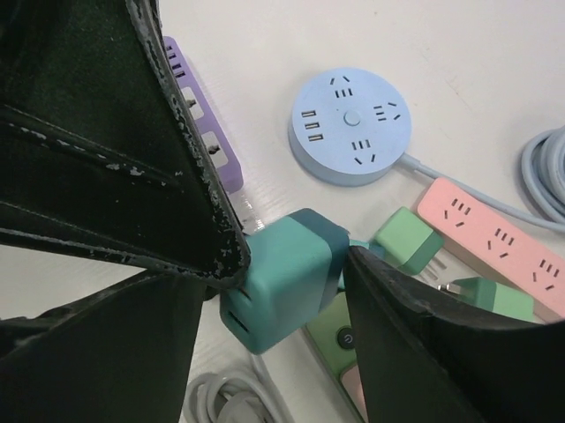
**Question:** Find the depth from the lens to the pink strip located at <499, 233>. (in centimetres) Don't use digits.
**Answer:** Twenty-eight centimetres.

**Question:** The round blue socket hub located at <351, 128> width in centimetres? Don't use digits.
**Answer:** Eleven centimetres.

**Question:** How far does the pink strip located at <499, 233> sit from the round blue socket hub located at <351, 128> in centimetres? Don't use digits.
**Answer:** Fifteen centimetres.

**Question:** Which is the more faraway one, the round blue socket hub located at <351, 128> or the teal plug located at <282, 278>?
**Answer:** The round blue socket hub.

